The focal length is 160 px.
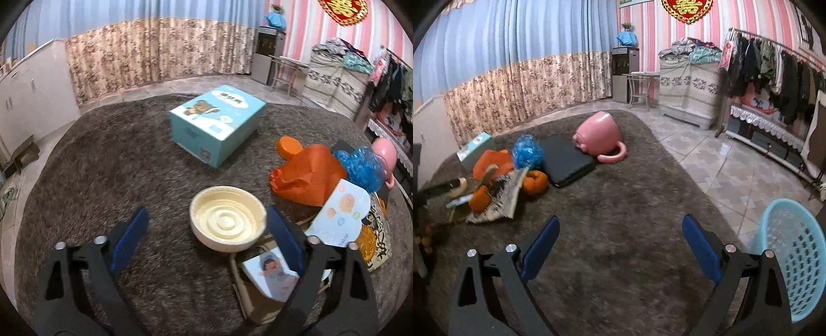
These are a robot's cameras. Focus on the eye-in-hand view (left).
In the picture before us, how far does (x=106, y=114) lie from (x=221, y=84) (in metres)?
2.03

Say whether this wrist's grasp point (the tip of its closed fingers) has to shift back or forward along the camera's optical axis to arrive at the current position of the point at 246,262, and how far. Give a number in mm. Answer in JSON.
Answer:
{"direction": "back", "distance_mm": 32}

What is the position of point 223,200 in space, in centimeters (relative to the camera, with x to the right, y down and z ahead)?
(1.4, 3.0, 13.0)

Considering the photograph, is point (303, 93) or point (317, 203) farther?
point (303, 93)

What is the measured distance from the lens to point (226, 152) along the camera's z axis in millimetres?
170

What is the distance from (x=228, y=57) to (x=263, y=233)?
268.5cm

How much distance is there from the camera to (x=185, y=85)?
6.091ft

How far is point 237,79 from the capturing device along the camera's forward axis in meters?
2.25

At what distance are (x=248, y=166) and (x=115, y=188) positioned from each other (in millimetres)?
148

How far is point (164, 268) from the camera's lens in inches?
3.94

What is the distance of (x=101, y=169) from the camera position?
0.514ft

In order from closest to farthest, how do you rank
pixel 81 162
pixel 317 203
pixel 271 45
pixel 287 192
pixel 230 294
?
pixel 230 294 < pixel 317 203 < pixel 287 192 < pixel 81 162 < pixel 271 45

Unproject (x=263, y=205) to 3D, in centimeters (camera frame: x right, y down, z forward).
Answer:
(5.6, 3.9, 14.5)

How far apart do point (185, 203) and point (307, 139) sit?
217mm

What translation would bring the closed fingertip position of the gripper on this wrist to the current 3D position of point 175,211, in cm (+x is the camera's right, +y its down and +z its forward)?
(-2.6, 0.7, 0.5)

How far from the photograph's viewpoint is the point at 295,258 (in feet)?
0.20

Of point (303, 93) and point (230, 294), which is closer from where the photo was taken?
point (230, 294)

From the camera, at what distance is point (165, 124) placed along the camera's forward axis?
0.22 m

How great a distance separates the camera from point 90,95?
4.800 feet

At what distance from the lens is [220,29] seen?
1.71 meters

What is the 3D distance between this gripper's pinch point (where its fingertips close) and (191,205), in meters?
0.02

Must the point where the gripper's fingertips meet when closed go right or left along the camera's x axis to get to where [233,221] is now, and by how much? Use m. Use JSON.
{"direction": "right", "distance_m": 0.021}

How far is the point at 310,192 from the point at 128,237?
0.14 m

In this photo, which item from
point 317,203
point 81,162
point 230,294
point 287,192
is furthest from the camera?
point 81,162

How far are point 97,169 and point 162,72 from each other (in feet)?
7.05

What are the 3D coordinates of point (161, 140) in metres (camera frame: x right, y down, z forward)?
(-0.056, -0.031, 0.195)
